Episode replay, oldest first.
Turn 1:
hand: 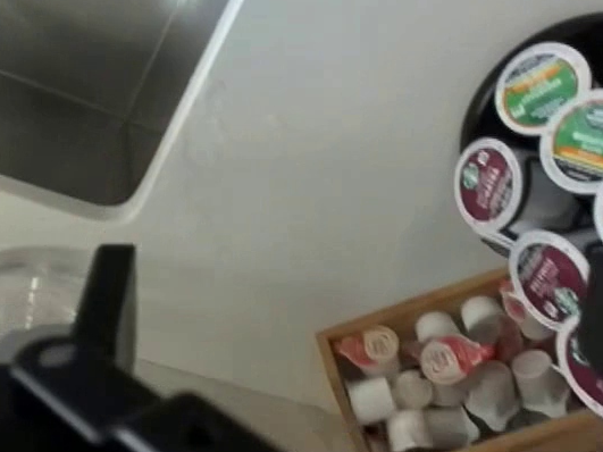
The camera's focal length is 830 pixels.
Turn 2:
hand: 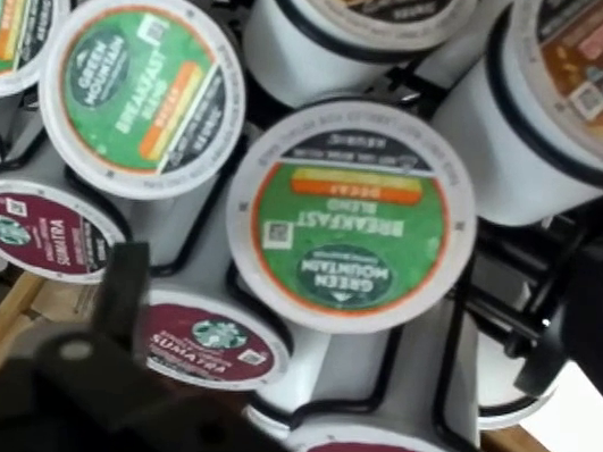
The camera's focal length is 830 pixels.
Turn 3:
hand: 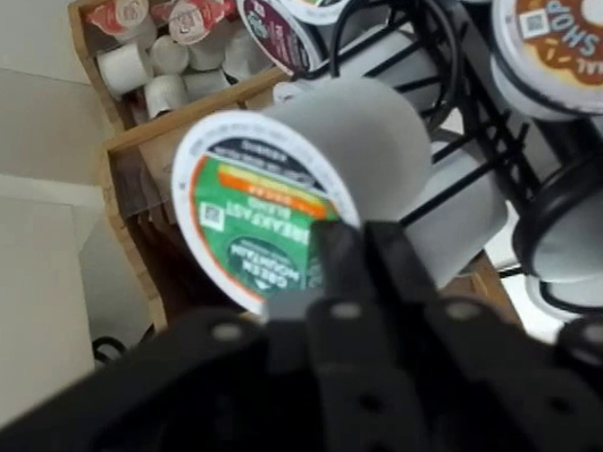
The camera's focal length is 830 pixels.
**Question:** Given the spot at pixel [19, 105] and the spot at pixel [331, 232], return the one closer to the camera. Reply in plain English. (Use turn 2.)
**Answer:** That's the spot at pixel [331, 232].

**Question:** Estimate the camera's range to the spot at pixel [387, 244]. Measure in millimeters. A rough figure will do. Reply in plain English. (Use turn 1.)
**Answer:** It's roughly 561 millimetres from the lens.

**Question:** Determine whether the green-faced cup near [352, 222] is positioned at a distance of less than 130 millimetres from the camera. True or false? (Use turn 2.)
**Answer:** False

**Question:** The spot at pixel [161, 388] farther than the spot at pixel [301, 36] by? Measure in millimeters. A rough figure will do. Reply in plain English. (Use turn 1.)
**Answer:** by 105 millimetres

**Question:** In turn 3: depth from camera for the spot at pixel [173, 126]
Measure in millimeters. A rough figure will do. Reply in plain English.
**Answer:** Depth: 459 millimetres.

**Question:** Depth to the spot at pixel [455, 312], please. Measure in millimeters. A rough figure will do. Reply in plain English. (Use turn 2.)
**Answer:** That's 206 millimetres.

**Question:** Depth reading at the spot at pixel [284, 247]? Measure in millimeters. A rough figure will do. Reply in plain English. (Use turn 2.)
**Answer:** 177 millimetres from the camera.

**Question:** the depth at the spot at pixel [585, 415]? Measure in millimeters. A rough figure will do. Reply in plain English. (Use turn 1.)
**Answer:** Approximately 481 millimetres.

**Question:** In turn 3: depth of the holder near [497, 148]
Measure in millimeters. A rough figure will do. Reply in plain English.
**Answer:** About 268 millimetres.

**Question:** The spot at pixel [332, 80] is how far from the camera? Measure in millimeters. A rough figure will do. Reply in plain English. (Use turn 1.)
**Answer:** I'd estimate 486 millimetres.

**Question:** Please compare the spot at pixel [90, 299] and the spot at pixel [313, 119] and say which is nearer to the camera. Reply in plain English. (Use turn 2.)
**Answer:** The spot at pixel [313, 119] is nearer the lens.

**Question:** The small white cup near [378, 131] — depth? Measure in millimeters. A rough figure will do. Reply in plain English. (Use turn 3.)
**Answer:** Around 186 millimetres.

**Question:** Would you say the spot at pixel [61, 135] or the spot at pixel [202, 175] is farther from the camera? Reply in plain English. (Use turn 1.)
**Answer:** The spot at pixel [61, 135] lies farther out.

